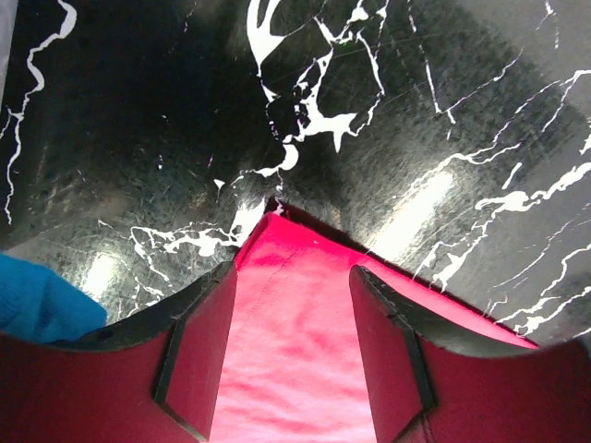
In three-dimensional space, how far apart are the spot at pixel x=500, y=185 and the spot at pixel x=139, y=187?
(1) 14.1 cm
(2) 6.8 cm
(3) 3.3 cm
(4) 29.0 cm
(1) 14.1 cm

Which sits further from the lens, the spot at pixel x=275, y=366 or the spot at pixel x=500, y=185?
(1) the spot at pixel x=275, y=366
(2) the spot at pixel x=500, y=185
(1) the spot at pixel x=275, y=366

Does the spot at pixel x=425, y=247 lie farther from the camera than the spot at pixel x=25, y=32?
(1) Yes
(2) No
(1) Yes

Distance of the spot at pixel x=16, y=405 from the lens?
(1) 3.8 cm
(2) 7.1 cm
(1) 3.8 cm

ok so the spot at pixel x=139, y=187 and the spot at pixel x=101, y=72, which one is further away from the camera in this shot
(1) the spot at pixel x=139, y=187
(2) the spot at pixel x=101, y=72
(1) the spot at pixel x=139, y=187

